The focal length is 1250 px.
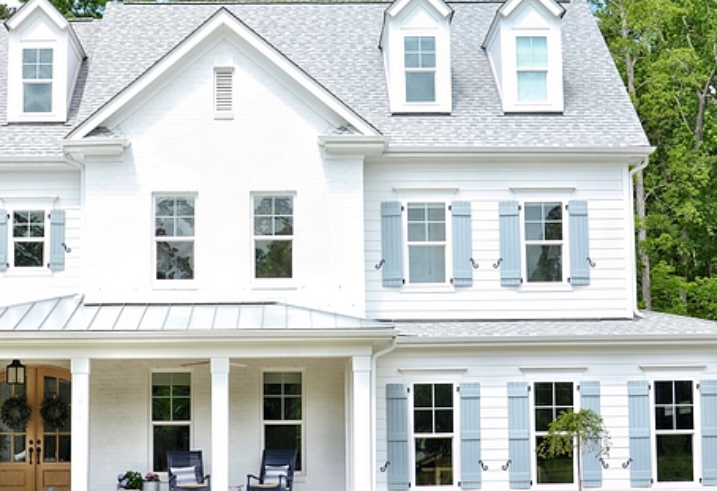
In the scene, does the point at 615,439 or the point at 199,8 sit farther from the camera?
the point at 199,8

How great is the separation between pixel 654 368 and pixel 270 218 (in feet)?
23.0

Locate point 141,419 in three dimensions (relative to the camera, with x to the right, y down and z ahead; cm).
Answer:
(-371, 297, 2123)

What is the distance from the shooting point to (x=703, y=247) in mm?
35081

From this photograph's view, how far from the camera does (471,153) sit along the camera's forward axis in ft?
72.6

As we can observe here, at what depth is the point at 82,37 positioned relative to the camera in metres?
25.2

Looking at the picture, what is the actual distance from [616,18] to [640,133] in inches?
445

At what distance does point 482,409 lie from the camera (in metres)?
21.1

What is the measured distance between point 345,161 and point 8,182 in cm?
607

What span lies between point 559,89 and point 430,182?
313cm

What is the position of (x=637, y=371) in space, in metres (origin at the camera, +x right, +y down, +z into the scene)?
(4.72, 2.14, 21.29)

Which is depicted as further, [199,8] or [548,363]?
[199,8]

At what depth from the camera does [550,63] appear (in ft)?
76.1

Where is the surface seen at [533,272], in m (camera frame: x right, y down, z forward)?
(3.11, 0.48, 22.34)

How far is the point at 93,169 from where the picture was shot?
21.3 metres

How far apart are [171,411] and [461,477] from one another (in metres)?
5.05

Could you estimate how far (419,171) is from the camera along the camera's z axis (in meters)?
22.3

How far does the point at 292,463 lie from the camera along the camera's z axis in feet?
66.9

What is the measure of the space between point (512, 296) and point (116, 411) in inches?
284

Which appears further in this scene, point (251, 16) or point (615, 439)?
point (251, 16)

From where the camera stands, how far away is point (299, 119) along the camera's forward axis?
21.5 meters
